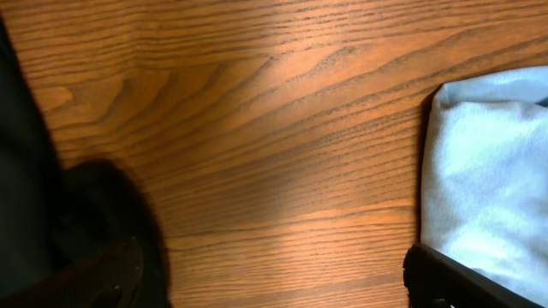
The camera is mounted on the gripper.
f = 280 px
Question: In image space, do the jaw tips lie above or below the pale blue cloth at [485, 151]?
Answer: Below

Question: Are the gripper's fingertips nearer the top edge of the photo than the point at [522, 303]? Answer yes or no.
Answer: Yes

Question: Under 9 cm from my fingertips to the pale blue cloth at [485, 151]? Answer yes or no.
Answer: No

